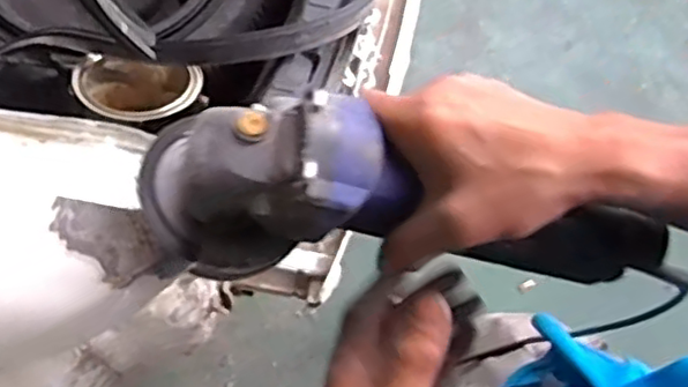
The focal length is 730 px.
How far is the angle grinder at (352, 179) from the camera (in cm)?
39.5
